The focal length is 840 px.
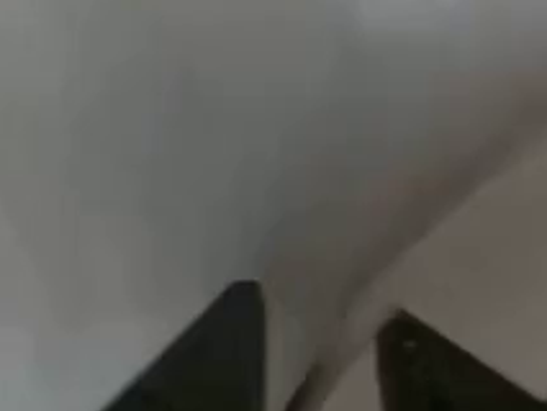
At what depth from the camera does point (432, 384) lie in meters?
0.082

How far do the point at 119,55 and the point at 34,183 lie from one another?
0.070 feet

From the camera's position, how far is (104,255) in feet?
0.379

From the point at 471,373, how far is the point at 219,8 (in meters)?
0.055

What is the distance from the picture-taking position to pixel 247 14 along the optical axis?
108 millimetres

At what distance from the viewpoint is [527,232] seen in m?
0.121

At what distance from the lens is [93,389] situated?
123mm

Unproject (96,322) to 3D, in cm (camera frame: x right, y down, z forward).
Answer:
(-2.6, 1.7, 11.9)

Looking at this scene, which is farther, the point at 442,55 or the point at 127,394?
the point at 442,55

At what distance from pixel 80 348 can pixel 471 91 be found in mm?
66

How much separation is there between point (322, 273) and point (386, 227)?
0.011m

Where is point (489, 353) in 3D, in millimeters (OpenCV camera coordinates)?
(31, 21, 124)

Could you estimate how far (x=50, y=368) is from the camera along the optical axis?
0.399 feet

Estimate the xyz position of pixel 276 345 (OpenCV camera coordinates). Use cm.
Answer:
(0.0, 2.0, 12.3)

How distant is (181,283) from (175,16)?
37 mm

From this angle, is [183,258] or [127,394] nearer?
[127,394]

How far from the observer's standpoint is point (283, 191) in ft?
0.377

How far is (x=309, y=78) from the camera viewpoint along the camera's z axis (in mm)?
110

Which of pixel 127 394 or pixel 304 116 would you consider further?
pixel 304 116

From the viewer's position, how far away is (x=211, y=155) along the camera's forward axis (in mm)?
111
